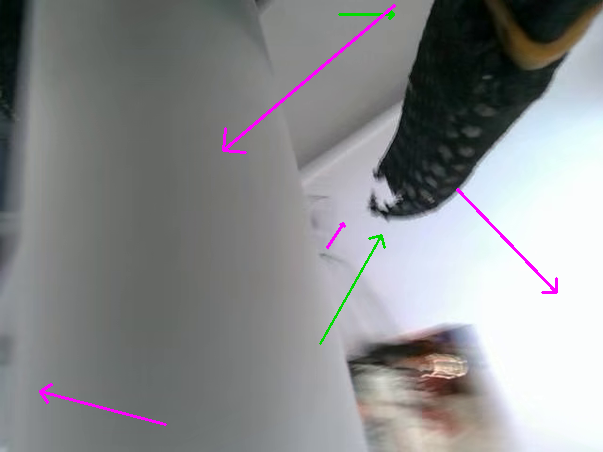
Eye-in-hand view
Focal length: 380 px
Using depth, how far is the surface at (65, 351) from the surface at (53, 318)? Roughly 1.0 centimeters
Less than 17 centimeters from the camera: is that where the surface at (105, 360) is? Yes
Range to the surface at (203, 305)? Roughly 9.5 centimeters
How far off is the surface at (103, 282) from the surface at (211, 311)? Roughly 3.0 centimeters
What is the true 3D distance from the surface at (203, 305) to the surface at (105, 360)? Roughly 2.6 centimeters
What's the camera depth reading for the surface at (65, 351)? Roughly 9.3 centimeters
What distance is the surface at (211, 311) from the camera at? Roughly 9.5 centimeters
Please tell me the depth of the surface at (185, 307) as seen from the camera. Roughly 9.4 centimeters
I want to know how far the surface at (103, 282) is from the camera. Roughly 9.9 centimeters
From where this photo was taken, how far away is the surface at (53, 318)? Roughly 9.8 centimeters
